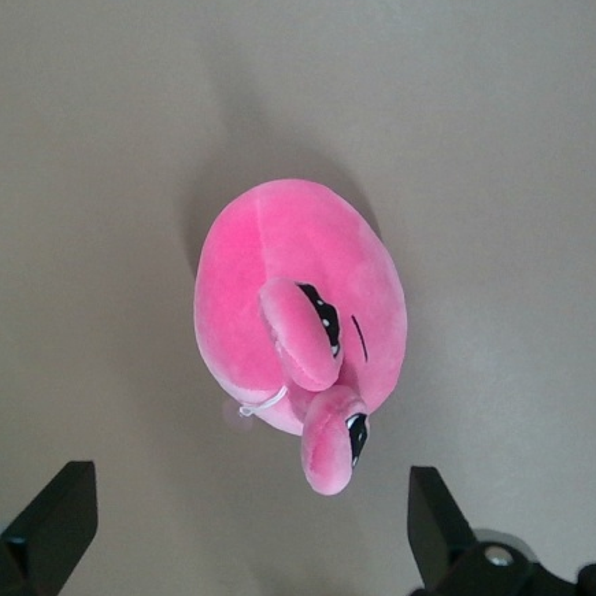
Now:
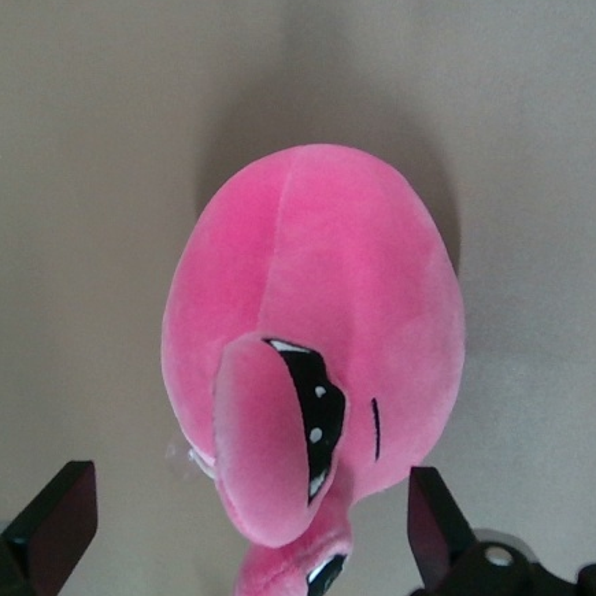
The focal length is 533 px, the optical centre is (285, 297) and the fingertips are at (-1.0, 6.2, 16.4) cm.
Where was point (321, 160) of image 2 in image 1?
[274, 188]
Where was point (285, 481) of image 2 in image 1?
[318, 338]
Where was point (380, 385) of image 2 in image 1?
[353, 306]
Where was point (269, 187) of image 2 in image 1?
[247, 211]
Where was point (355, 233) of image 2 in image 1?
[310, 222]
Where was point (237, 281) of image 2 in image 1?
[246, 269]
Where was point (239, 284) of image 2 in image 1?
[247, 270]
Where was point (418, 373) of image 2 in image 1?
[375, 296]
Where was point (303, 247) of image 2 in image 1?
[281, 237]
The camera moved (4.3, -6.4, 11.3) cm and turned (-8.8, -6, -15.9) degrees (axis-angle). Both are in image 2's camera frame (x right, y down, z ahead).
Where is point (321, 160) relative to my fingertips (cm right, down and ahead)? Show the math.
Match in image 1: (274, 188)
Lens distortion: small
With the camera's turn undone = (274, 188) rotated by (8.8, 6, 15.9) degrees = (374, 108)
Shift in x = 374 - 321 = 53 px
Pixels from centre = 374 - 285 = 89 px
Depth = (focal length × move right - pixels from centre × move ahead) / shift = (533 × 4.3 - 89 × 11.3) / 53 = (2291.9 - 1005.7) / 53 = 1286.2 / 53 = 24.3 cm
Right of the camera = (x - centre x) × depth / focal length = (321 - 285) × 24.3 / 533 = 1.6 cm
Down from the camera = (y - centre y) × depth / focal length = (160 - 297) × 24.3 / 533 = -6.2 cm
Offset = (right, down, depth) - fingertips = (1.6, -6.2, 24.3) - (-1.0, 6.2, 16.4) = (2.6, -12.4, 7.9) cm
Between the fingers? no
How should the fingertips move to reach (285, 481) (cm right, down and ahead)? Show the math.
Match in image 1: (318, 338)
Lens distortion: small
With the camera's turn undone = (318, 338) rotated by (8.8, 6, 15.9) degrees = (373, 272)
Shift in y = 272 - 481 = -209 px
Pixels from centre = 272 - 297 = -25 px
Depth = (focal length × move down - pixels from centre × move ahead) / shift = (533 × (-6.4) - (-25) × 11.3) / (-209) = (-3411.2 - (-282.5)) / (-209) = -3128.7 / (-209) = 15.0 cm
Right of the camera = (x - centre x) × depth / focal length = (285 - 285) × 15.0 / 533 = 0.0 cm
Down from the camera = (y - centre y) × depth / focal length = (481 - 297) × 15.0 / 533 = 5.2 cm
Offset = (right, down, depth) - fingertips = (0.0, 5.2, 15.0) - (-1.0, 6.2, 16.4) = (1.0, -1.0, -1.4) cm
Between the fingers? maybe
